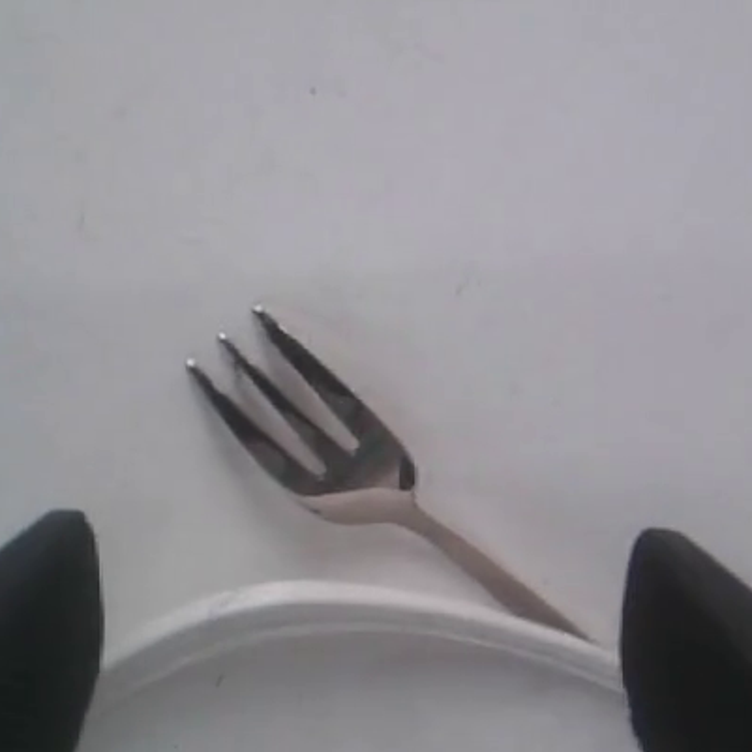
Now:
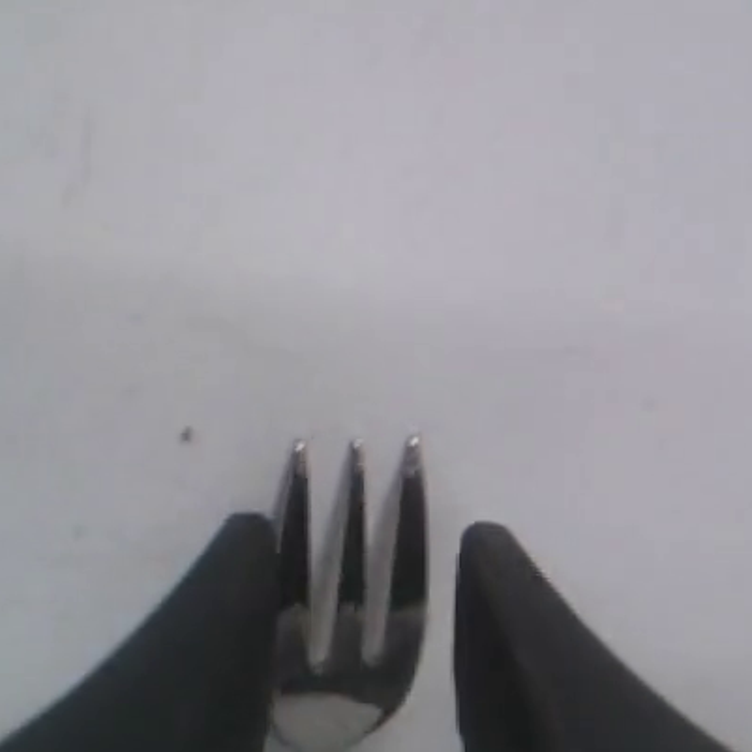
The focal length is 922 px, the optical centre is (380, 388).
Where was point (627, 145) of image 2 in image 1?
out of view
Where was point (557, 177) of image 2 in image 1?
out of view
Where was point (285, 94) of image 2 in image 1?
out of view
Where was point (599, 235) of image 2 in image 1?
out of view
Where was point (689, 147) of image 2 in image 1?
out of view
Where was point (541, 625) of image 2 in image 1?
on the gripper
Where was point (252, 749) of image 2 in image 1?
moved
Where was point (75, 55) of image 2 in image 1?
out of view
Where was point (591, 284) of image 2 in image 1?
out of view
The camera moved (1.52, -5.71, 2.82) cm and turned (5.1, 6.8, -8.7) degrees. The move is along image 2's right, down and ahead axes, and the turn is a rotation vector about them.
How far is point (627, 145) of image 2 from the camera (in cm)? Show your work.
In image 1: out of view, so can't triangulate
Estimated depth ~ 12.8 cm
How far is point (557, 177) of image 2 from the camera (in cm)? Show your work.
In image 1: out of view, so can't triangulate
Estimated depth ~ 12.7 cm
